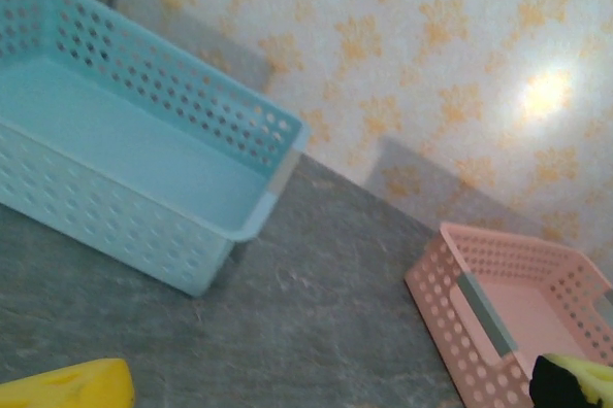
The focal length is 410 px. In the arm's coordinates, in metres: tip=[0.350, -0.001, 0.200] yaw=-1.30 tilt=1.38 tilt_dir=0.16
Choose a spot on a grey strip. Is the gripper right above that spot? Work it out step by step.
Grey strip: pixel (487, 315)
Where the gripper would land: below the picture
Gap right in the picture ≈ 0.207 m
Gap up in the picture ≈ 0.170 m
Picture right, in the arm's axes = (cos(yaw), sin(yaw)) = (cos(-1.30), sin(-1.30)) = (0.267, -0.964)
Picture up, in the arm's axes = (-sin(yaw), cos(yaw)) = (0.964, 0.267)
Move = gap right · picture right + gap up · picture up = 0.207 · (0.267, -0.964) + 0.170 · (0.964, 0.267) = (0.219, -0.154) m
Target = tip + move = (0.350, -0.001) + (0.219, -0.154) = (0.569, -0.155) m
Length of the move = √(0.219² + (-0.154)²) = 0.268 m
Lined up (within 0.02 m)? 0.268 ≥ 0.02, so no
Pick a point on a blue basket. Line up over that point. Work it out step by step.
Blue basket: pixel (136, 150)
Where the gripper would land: below the picture
Gap right in the picture ≈ -0.115 m
Gap up in the picture ≈ 0.302 m
Picture right, in the arm's axes = (cos(yaw), sin(yaw)) = (cos(-1.30), sin(-1.30)) = (0.267, -0.964)
Picture up, in the arm's axes = (-sin(yaw), cos(yaw)) = (0.964, 0.267)
Move = gap right · picture right + gap up · picture up = -0.115 · (0.267, -0.964) + 0.302 · (0.964, 0.267) = (0.260, 0.191) m
Target = tip + move = (0.350, -0.001) + (0.260, 0.191) = (0.610, 0.190) m
Length of the move = √(0.260² + 0.191²) = 0.323 m
Lined up already (within 0.02 m)? 0.323 ≥ 0.02, so no
